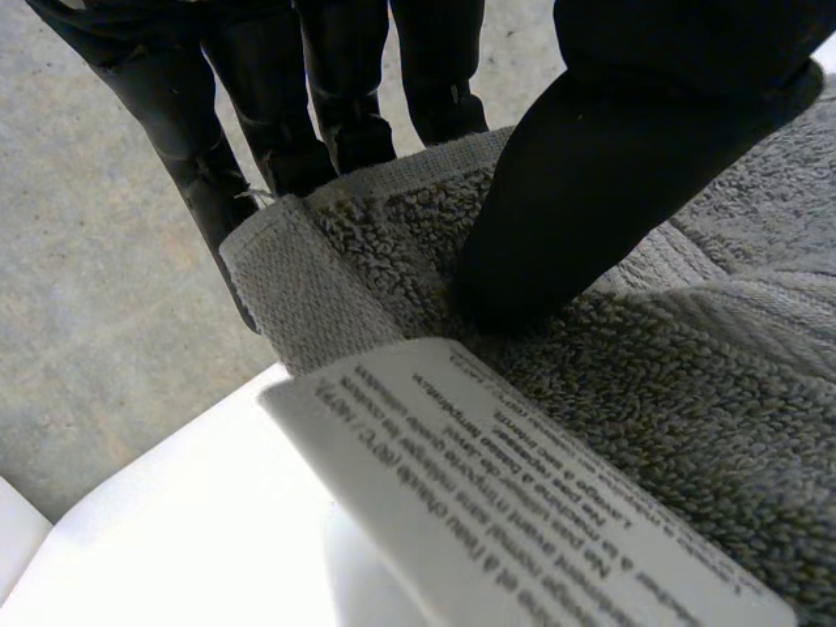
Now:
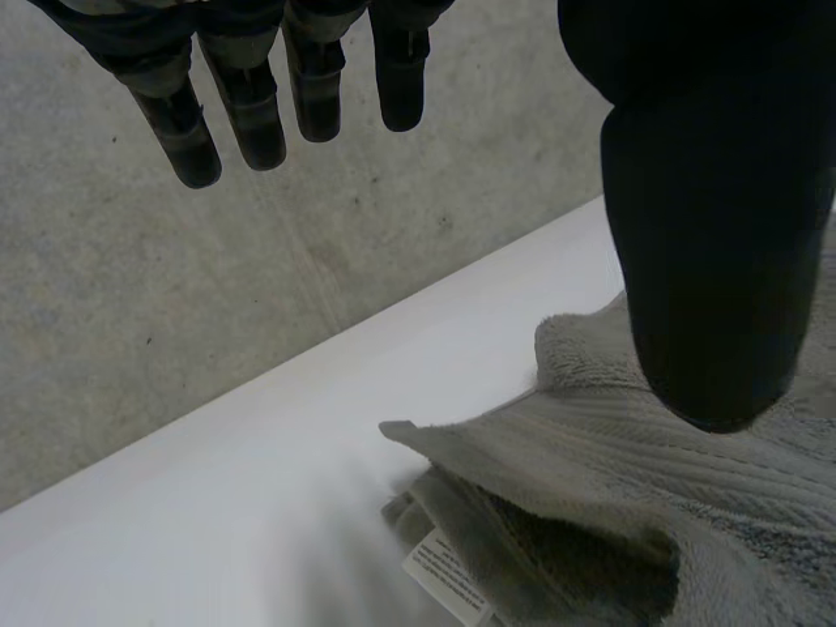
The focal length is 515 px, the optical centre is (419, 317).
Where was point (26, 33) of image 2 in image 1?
out of view
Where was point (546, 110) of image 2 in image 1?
out of view
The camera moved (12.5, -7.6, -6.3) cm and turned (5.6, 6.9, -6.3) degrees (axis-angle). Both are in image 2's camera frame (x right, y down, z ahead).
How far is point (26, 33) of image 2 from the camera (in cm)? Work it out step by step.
In image 1: out of view, so can't triangulate
Estimated depth ≈ 52.6 cm
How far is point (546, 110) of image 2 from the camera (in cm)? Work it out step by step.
In image 1: out of view, so can't triangulate
Estimated depth ≈ 81.4 cm
